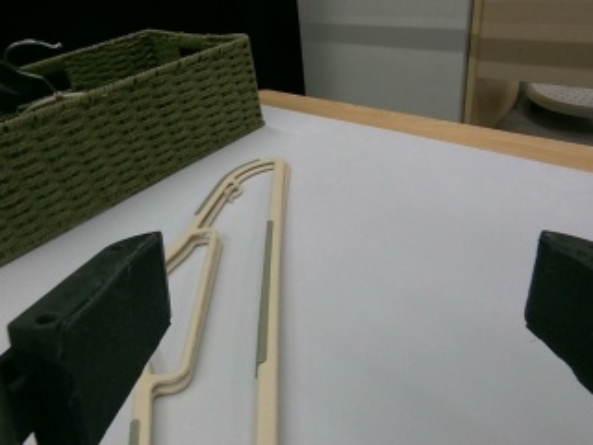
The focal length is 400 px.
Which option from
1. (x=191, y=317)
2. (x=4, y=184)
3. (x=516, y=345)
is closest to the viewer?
(x=516, y=345)

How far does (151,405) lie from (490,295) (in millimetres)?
232

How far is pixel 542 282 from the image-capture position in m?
0.090

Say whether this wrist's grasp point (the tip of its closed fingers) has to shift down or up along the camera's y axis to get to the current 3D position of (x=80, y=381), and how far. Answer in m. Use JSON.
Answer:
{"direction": "down", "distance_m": 0.018}

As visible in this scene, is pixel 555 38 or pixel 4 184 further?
pixel 555 38

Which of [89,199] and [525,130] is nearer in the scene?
[89,199]

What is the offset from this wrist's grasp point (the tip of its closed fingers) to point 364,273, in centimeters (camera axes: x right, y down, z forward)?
(4.0, 3.3, 19.9)

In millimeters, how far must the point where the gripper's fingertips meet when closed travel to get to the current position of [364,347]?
167

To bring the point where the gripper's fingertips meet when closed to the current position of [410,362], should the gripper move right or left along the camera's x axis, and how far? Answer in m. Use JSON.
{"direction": "right", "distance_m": 0.057}

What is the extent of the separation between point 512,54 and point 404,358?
4.515 feet

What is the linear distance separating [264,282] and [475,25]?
1.379m

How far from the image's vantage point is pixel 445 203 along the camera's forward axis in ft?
1.201

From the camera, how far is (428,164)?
1.396 feet

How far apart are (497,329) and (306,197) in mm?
219

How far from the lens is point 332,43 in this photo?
1.656m

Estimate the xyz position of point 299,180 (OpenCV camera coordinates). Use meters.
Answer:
(0.003, -0.045, 0.440)

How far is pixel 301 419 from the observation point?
0.743 ft

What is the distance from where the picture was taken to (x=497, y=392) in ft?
0.720

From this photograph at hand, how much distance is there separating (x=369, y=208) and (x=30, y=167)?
321 mm

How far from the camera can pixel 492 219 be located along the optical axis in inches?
13.24

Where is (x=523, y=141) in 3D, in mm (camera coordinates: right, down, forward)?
(271, -96, 468)

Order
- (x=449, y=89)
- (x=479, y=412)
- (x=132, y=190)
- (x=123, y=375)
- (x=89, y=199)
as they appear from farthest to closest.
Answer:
(x=449, y=89) > (x=132, y=190) > (x=89, y=199) > (x=479, y=412) > (x=123, y=375)

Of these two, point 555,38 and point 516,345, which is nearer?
point 516,345

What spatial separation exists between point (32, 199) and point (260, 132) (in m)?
0.282

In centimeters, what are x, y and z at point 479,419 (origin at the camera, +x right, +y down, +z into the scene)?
(9.7, 10.5, 20.9)

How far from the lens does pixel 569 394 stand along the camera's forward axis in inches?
8.35

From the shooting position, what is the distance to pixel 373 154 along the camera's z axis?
1.509 feet
